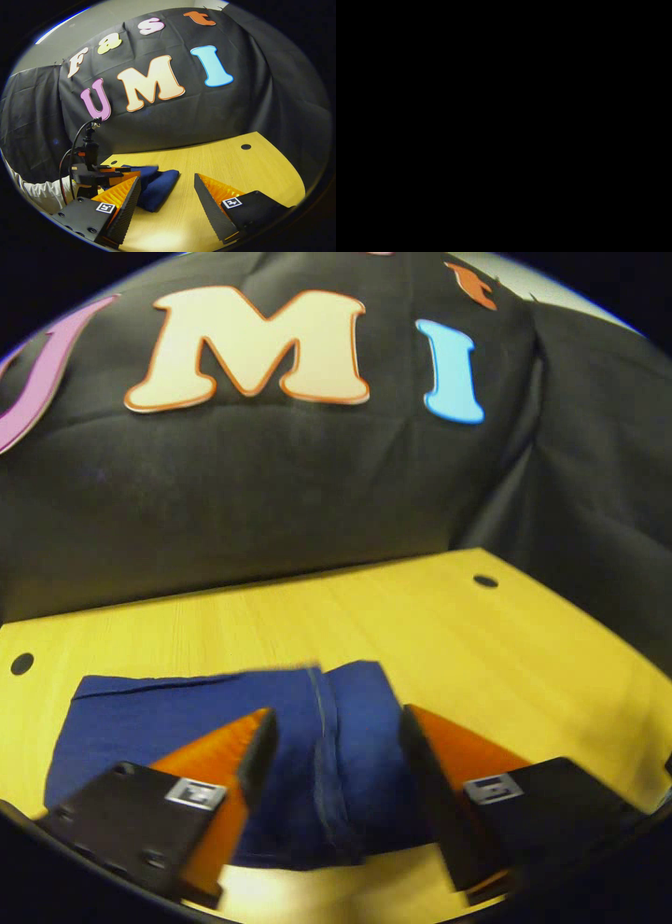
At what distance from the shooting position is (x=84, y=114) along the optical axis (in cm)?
71.9

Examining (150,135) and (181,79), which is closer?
(181,79)

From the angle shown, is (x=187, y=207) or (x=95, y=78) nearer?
(x=187, y=207)

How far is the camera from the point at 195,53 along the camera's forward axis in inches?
20.04

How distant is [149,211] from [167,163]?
0.327 metres

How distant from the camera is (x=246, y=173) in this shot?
30.9cm

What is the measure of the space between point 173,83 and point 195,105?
0.178 metres

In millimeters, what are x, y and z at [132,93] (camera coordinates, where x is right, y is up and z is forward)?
(-213, 220, 627)

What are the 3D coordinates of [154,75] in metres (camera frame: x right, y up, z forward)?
(-0.076, 0.334, 0.584)

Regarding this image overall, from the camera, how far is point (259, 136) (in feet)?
1.630

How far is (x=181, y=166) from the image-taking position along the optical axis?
51.4 cm

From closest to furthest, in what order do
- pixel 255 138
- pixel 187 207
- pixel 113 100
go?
pixel 187 207 → pixel 255 138 → pixel 113 100

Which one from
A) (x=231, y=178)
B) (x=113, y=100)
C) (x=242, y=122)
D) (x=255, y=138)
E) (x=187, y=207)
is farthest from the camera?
(x=113, y=100)

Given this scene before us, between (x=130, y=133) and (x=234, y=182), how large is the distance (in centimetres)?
66.4

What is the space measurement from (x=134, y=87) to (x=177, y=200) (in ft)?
2.206

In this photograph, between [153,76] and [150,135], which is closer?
[153,76]

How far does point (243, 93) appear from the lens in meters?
0.521

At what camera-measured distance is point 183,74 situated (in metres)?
0.560

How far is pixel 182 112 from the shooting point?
24.48 inches

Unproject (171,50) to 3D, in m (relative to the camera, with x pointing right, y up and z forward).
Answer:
(0.027, 0.522, 0.530)

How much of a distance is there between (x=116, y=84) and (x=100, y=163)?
79.9 centimetres

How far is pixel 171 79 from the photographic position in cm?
57.7

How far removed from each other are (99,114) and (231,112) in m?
0.861
